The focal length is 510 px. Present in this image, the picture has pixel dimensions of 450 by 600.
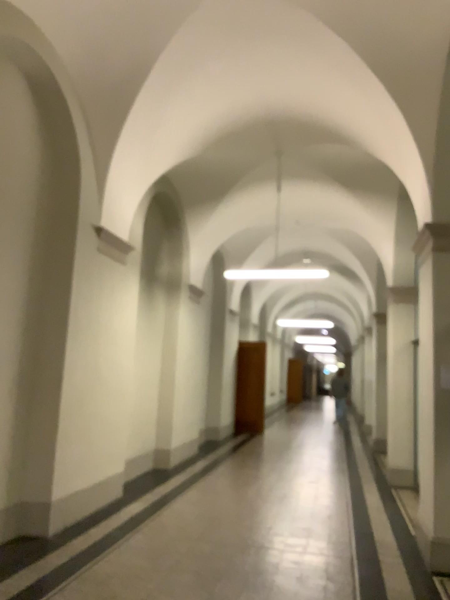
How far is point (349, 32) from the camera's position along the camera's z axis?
4.55 m

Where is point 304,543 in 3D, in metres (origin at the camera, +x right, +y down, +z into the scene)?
(0.73, 2.26, 4.72)

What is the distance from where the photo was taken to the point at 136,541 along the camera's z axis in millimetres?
4605

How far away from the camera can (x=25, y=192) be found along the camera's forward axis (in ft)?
15.6

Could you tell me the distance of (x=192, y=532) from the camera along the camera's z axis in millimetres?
4910

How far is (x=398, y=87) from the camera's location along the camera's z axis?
183 inches

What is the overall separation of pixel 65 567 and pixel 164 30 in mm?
4780

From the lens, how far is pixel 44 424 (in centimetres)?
477

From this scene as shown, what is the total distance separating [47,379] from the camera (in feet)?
15.8

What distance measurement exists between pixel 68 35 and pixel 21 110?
0.78 meters

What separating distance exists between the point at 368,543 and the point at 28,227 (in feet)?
14.1

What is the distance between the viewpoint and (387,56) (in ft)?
14.8

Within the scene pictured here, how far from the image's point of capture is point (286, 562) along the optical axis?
14.2ft

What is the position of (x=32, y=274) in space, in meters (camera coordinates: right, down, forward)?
(-1.86, -0.23, 4.93)

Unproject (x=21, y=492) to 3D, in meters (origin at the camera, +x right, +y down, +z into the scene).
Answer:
(-1.84, 1.74, 4.59)
